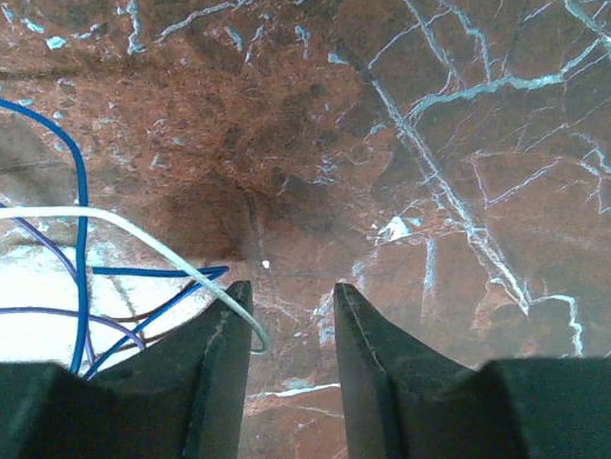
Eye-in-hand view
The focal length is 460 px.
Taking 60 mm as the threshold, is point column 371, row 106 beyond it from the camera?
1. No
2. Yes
2
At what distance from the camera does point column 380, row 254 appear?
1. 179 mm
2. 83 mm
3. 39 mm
1
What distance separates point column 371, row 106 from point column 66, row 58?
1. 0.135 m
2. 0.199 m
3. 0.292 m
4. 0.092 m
4
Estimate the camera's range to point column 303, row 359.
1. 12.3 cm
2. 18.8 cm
2
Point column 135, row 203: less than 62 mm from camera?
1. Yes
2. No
2
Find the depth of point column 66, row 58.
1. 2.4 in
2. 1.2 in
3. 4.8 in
3
